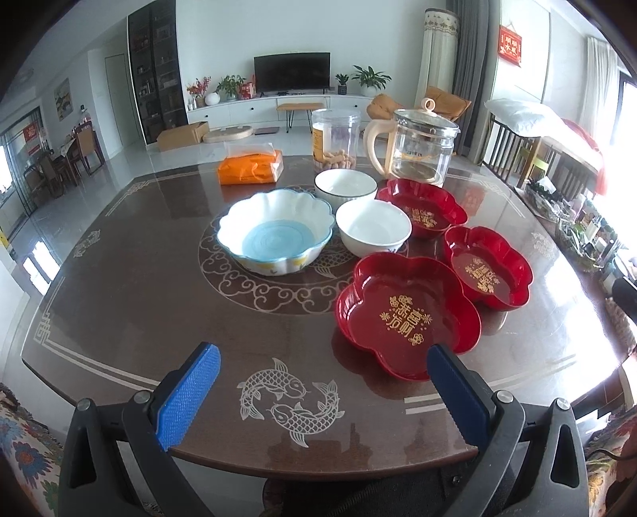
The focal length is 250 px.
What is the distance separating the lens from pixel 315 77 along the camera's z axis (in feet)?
6.823

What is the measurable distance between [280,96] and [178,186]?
7.751ft

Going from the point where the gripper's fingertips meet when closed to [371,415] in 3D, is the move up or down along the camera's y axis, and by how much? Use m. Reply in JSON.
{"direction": "down", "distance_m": 0.113}

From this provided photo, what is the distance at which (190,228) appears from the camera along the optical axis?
1.376ft

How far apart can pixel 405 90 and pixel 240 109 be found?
1917 mm

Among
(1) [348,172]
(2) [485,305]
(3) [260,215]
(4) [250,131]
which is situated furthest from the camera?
(4) [250,131]

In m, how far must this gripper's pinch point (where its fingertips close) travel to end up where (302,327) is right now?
0.165

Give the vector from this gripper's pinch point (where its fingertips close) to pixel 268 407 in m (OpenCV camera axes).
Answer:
(-0.056, 0.105, 0.095)

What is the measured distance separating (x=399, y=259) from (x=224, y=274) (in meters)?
0.250

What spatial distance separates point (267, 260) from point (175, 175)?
1.817 ft

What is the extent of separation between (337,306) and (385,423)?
13.9 centimetres

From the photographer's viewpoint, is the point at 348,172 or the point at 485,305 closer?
the point at 485,305

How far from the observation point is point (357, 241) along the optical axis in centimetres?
31.6

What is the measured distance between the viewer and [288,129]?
2368mm

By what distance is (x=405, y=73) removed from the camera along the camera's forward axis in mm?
1973

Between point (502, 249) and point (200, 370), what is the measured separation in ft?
1.538

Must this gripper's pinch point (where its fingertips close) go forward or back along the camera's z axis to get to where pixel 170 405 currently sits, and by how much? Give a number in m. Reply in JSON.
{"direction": "back", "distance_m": 0.069}

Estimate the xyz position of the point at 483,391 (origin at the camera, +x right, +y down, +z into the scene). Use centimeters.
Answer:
(5.6, 4.1, 6.5)

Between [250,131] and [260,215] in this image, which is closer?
[260,215]

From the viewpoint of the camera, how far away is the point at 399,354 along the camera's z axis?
262 mm

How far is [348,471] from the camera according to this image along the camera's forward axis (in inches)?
7.13

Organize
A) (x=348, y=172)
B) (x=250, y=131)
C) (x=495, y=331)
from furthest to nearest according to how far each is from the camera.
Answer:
(x=250, y=131) > (x=348, y=172) > (x=495, y=331)

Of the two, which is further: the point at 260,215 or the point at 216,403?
the point at 260,215

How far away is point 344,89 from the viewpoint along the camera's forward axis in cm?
218.8

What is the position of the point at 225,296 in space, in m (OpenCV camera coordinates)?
(-0.134, 0.032, 0.319)

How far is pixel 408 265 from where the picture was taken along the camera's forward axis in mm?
320

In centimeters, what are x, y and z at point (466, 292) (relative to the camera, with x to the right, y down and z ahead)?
(20.0, 2.7, 29.8)
